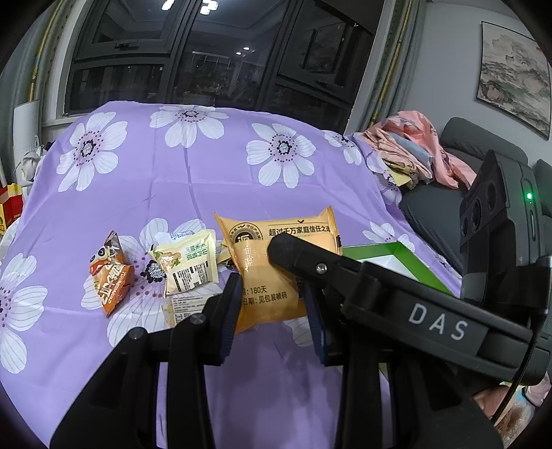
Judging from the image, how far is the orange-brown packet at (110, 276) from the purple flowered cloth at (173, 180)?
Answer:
About 34.1 centimetres.
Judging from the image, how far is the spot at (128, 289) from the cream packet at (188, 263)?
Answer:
About 9.9 centimetres.
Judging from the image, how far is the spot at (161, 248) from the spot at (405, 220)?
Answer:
About 87.3 centimetres.
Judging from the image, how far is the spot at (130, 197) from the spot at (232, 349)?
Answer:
About 38.7 centimetres.
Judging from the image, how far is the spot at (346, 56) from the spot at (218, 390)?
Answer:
About 173.9 centimetres.
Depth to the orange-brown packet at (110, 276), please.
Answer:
Close to 18.9 centimetres.
